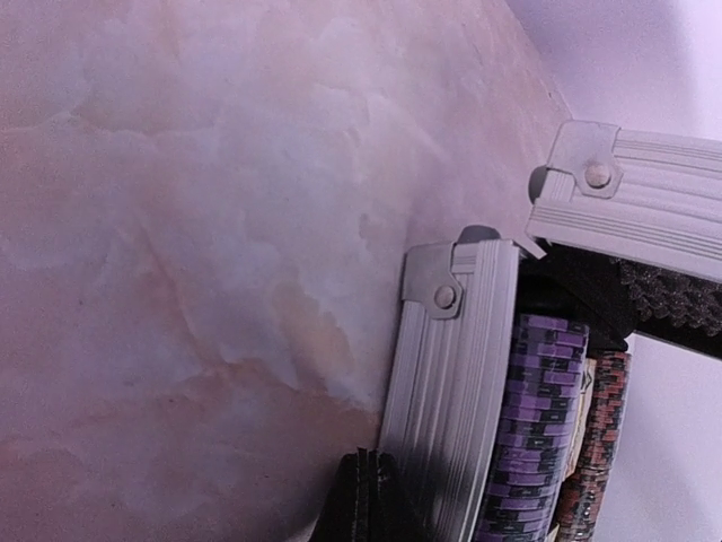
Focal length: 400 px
What's the 3D distance the point at (442, 501) to the point at (244, 121)? Reply in plain English. Answer: Roughly 9.4 cm in a straight line.
Is the point at (422, 282) out past 13 cm from the camera? (Y/N) Answer: N
So how far away from us is the point at (324, 484) in this picture? Reply in plain English. Answer: About 9.0 cm.
Which is the far one, the point at (319, 400) or the point at (190, 347)? Reply in plain English. Answer: The more distant is the point at (319, 400).
Estimate the true distance between the point at (377, 26) and the point at (422, 282). Reply in plain English. Answer: Straight line: 7.7 cm.
Need depth of the point at (244, 121) from the camera. Reply in plain English. Answer: Depth: 7.5 cm.
the depth at the point at (442, 501)? Reply in plain English. Answer: Roughly 8.1 cm.
Please verify whether the lens is less than 20 cm from the point at (377, 26). (Y/N) Answer: Y
